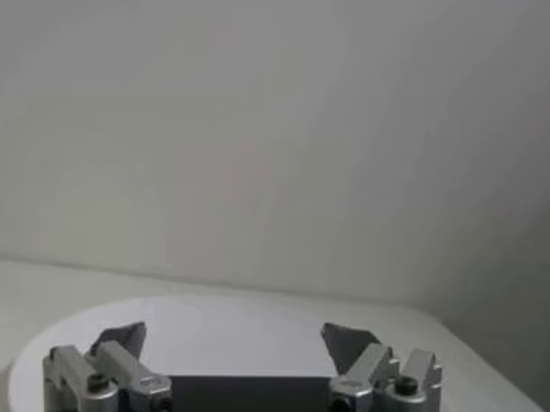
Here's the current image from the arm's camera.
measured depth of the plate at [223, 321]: 0.48 m
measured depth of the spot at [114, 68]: 0.60 m
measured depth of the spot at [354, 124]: 0.64 m
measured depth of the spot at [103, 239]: 0.63 m
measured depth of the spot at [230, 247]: 0.65 m
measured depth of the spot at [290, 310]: 0.53 m
